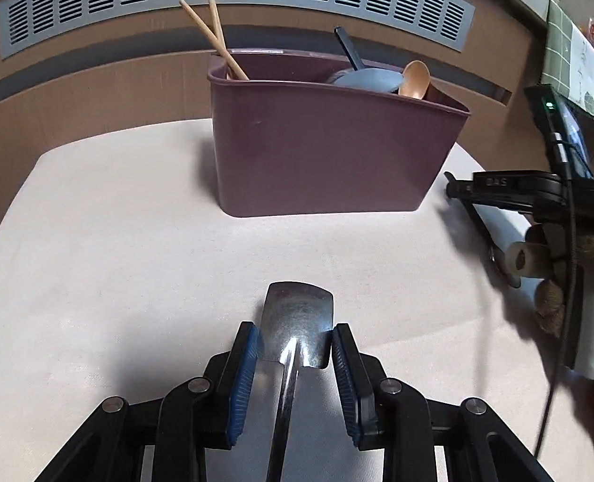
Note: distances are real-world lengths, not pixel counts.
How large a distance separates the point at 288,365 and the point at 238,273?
0.081 m

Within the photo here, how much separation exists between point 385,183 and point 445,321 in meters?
0.111

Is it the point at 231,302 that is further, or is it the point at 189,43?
the point at 189,43

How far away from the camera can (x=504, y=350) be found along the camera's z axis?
161 mm

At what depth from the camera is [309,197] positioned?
0.695ft

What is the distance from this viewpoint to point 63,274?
15.5 centimetres

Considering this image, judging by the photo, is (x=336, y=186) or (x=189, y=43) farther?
(x=189, y=43)

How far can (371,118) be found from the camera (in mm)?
167

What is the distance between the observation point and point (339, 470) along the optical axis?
0.107 m

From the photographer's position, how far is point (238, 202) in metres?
0.203

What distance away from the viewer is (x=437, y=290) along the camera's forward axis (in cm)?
19.2

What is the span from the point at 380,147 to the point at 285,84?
3.22 inches

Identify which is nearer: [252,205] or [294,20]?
[252,205]

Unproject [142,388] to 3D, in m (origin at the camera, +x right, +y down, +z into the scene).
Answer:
(-0.080, 0.076, 0.121)

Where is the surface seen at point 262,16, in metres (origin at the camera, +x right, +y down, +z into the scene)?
(-0.035, -0.238, 0.237)

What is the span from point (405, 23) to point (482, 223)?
25.5cm

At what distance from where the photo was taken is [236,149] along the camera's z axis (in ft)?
0.558

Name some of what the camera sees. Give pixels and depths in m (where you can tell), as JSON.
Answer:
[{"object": "wooden spoon", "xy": [416, 80], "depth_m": 0.212}, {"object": "metal spatula", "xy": [299, 313], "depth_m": 0.129}, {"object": "green cloth", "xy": [575, 59]}, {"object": "purple bin", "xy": [316, 148], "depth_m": 0.179}, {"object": "white table", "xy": [127, 242], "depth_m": 0.182}, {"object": "blue ladle", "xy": [365, 77], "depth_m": 0.160}]
